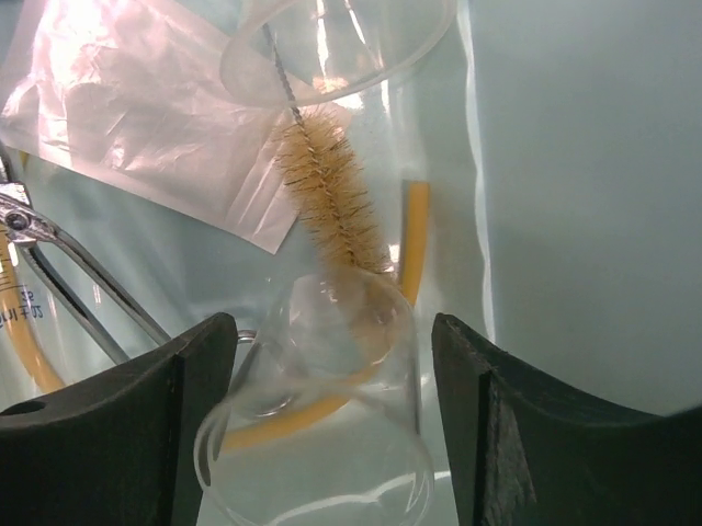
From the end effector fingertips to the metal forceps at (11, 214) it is 9.8 centimetres.
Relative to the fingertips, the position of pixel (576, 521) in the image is lower.
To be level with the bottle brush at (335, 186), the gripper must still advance 4.7 centimetres.
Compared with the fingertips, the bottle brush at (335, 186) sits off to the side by 0.1 centimetres right.
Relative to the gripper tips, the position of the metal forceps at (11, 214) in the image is higher.
